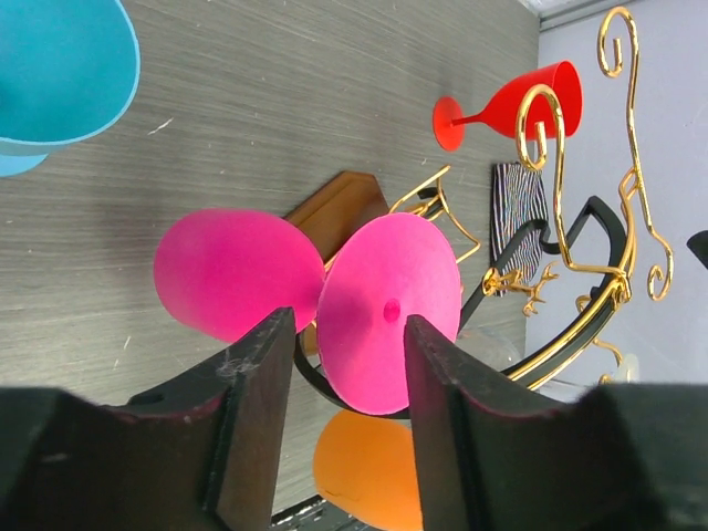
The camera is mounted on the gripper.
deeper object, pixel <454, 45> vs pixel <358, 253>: Pixel <454, 45>
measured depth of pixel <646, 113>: 72.1 cm
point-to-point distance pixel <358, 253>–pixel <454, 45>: 57.8 cm
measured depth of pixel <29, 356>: 29.6 cm
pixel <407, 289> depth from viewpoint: 16.5 cm
